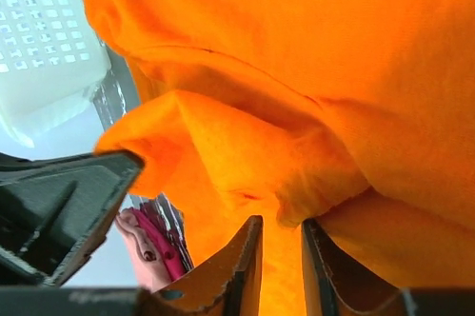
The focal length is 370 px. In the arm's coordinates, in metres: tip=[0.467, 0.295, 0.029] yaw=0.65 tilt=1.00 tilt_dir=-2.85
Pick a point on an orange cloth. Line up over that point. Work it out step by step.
Orange cloth: at (390, 91)
Spot straight below the gripper: (283, 223)
Offset right in the image ≈ 0.038 m
Offset up in the image ≈ 0.065 m
Image right, in the arm's axes = (cos(yaw), sin(yaw)) = (cos(0.65), sin(0.65)) = (0.796, 0.605)
Image up, in the arm's axes = (-sin(yaw), cos(yaw)) = (-0.605, 0.796)
Move = offset right × image right + offset up × image up = 0.038 × (0.796, 0.605) + 0.065 × (-0.605, 0.796) = (-0.009, 0.075) m
Target = tip + move = (0.467, 0.295) + (-0.009, 0.075) = (0.458, 0.370) m
Length of the move = √((-0.009)² + 0.075²) = 0.076 m
Lined up to begin with (within 0.02 m)? 0.076 ≥ 0.02, so no
